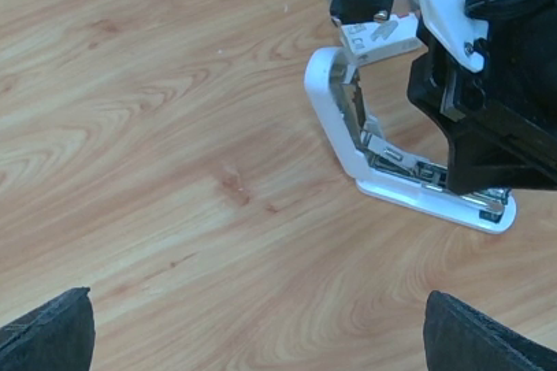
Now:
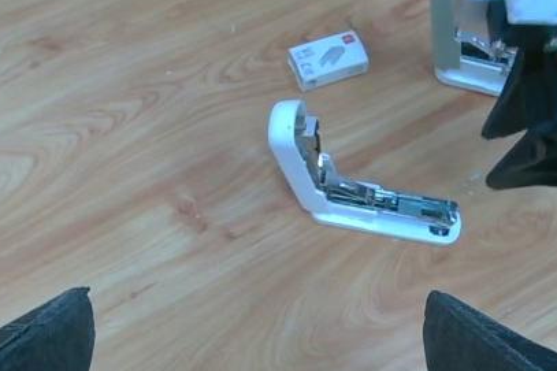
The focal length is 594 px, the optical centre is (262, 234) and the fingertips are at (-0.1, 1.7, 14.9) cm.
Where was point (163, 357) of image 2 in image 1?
[199, 327]
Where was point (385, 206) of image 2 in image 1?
[432, 181]
